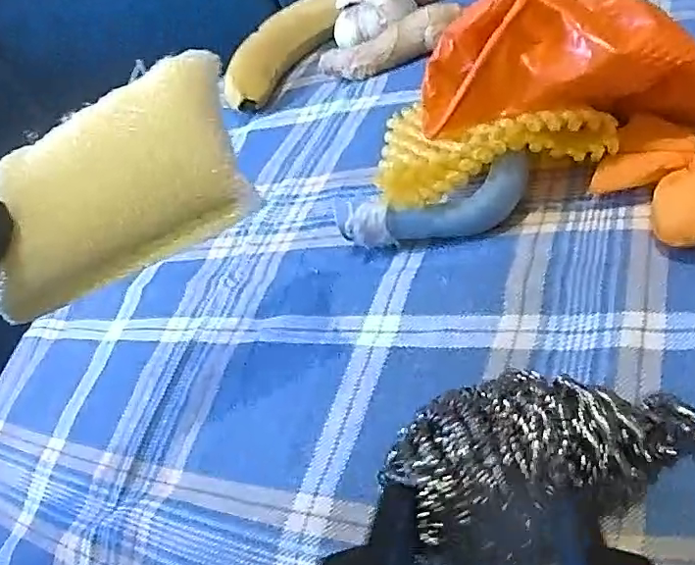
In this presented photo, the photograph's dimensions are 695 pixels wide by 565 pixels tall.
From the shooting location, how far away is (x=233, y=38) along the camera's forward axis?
662 millimetres

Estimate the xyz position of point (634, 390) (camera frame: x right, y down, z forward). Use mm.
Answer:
(76, 28, 146)

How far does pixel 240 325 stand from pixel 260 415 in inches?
1.95

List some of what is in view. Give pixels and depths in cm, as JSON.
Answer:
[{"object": "orange bag", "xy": [570, 43], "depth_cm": 17.0}, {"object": "yellow sponge", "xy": [118, 189], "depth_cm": 15.0}, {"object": "steel scrubber", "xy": [540, 455], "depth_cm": 11.3}]

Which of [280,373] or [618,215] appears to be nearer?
[618,215]

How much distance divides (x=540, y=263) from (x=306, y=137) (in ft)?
0.579

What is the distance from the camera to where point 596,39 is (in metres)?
0.165

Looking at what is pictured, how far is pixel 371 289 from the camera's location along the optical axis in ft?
0.715

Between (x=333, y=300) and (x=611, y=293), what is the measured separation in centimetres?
10.1

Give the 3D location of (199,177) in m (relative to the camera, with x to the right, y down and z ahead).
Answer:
(-0.039, -0.027, 0.152)

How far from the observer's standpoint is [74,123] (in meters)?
0.158

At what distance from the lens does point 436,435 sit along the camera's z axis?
0.405 ft

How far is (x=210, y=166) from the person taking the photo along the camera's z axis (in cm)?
15.3

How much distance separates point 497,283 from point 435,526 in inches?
3.88

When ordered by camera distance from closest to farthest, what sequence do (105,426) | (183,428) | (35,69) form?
(183,428) → (105,426) → (35,69)

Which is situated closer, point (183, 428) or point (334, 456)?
point (334, 456)

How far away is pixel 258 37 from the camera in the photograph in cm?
39.7

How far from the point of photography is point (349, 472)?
0.171m
